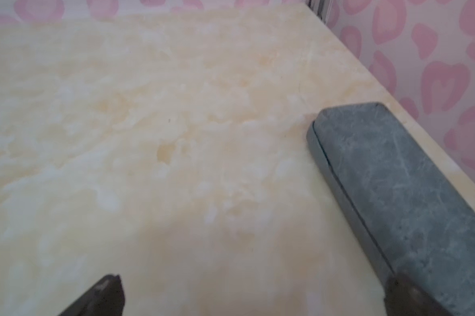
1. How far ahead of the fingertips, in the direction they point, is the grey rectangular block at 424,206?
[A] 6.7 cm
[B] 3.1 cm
A
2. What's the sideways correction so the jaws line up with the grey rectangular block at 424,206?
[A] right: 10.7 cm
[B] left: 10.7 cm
A
